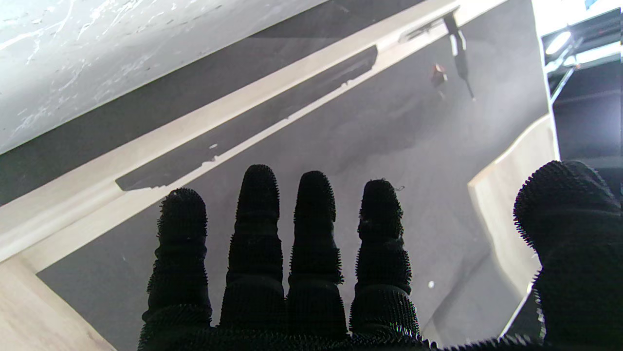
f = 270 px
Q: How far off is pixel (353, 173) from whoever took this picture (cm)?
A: 61.5 cm, roughly.
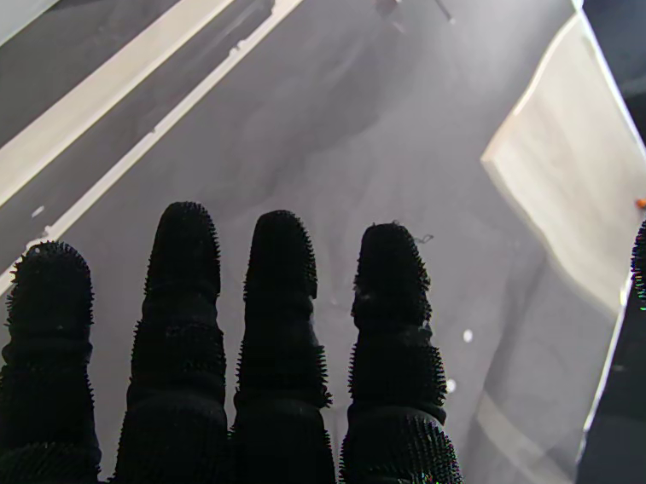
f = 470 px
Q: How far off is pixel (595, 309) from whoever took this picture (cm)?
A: 109.4 cm, roughly.
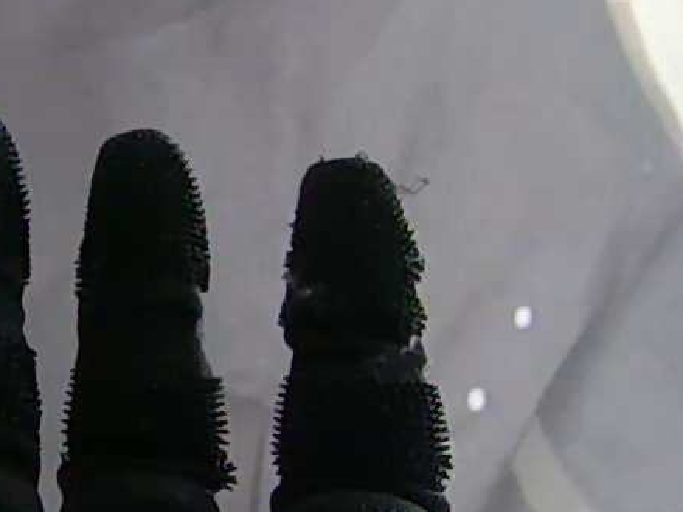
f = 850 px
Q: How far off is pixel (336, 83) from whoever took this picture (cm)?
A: 67.2 cm, roughly.
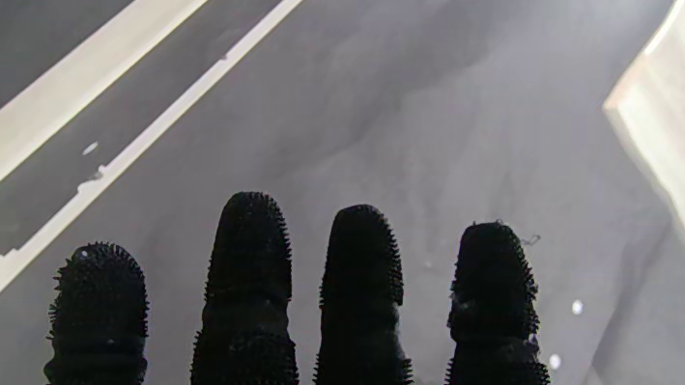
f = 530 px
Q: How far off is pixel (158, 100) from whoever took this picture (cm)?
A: 49.1 cm, roughly.
